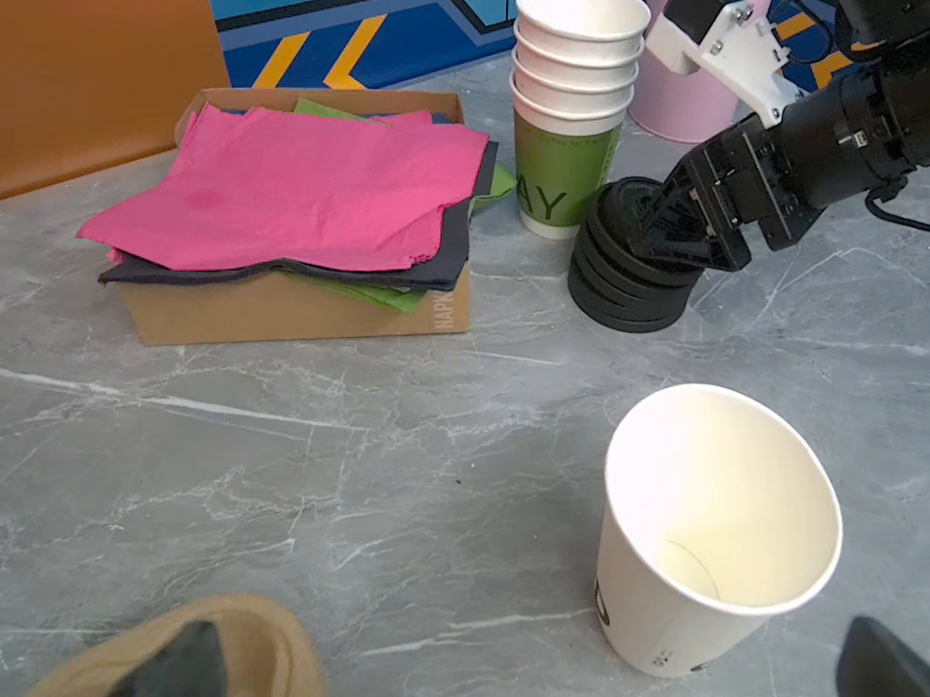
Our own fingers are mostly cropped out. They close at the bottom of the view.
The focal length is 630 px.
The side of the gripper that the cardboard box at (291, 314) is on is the left.
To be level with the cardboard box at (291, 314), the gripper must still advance 0.29 m.
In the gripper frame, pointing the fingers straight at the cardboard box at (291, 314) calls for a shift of 0.15 m to the left and 0.10 m down.
